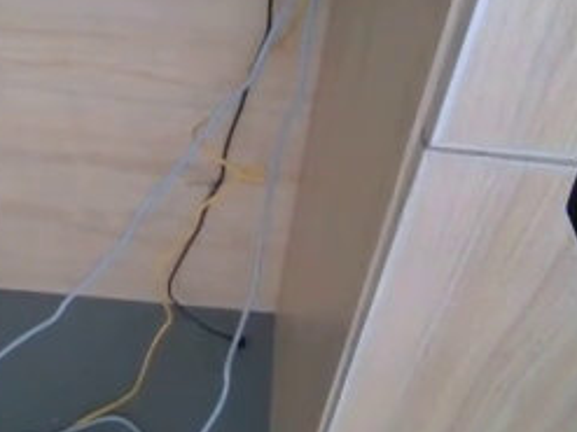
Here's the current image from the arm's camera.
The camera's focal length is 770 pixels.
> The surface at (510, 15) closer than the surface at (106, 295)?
yes
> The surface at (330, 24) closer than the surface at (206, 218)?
yes
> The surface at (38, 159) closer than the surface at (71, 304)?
yes
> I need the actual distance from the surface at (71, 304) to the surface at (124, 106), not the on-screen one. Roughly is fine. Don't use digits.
forty-three centimetres
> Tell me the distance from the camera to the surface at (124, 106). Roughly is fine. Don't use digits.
one hundred two centimetres
